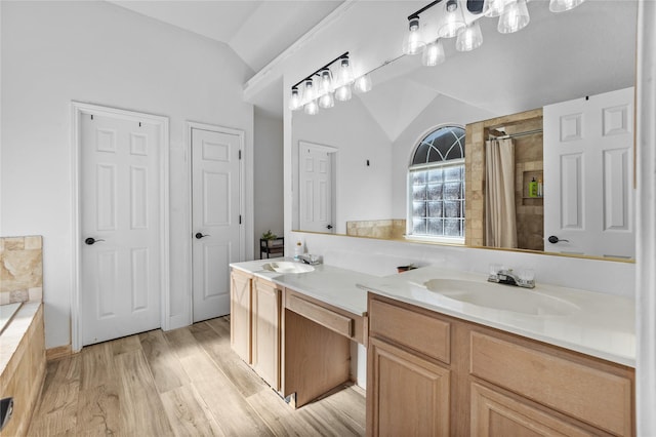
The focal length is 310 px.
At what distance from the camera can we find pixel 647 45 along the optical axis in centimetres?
39

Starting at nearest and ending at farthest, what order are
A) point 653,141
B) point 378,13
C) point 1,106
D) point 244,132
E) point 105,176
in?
1. point 653,141
2. point 378,13
3. point 1,106
4. point 105,176
5. point 244,132

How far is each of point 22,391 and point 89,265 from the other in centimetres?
127

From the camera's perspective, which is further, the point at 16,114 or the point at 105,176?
the point at 105,176

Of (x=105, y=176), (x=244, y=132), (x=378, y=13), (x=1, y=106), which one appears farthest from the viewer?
(x=244, y=132)

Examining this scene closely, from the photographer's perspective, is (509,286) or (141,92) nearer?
(509,286)

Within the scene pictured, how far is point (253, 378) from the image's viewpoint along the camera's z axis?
219 cm

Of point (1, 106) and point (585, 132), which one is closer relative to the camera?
point (585, 132)

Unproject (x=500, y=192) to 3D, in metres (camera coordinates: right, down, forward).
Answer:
(0.77, -0.12, 1.37)

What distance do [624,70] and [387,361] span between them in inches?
53.6

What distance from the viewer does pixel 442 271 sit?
4.98 feet

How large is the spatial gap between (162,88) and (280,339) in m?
2.66

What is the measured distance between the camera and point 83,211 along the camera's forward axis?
2.65m

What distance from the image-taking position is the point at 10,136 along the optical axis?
2.30 m

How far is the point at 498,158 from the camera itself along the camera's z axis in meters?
1.38

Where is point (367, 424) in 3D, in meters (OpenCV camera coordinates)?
(0.17, 0.90, 1.33)

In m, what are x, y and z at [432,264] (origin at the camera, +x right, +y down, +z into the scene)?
(0.56, 0.24, 1.63)

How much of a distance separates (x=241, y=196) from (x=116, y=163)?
1209 mm

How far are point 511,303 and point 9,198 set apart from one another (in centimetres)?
334

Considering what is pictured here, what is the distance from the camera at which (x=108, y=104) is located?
8.91 ft

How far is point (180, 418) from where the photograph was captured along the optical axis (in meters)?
1.78

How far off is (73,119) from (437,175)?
9.53 ft

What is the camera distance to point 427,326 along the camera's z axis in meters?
1.08
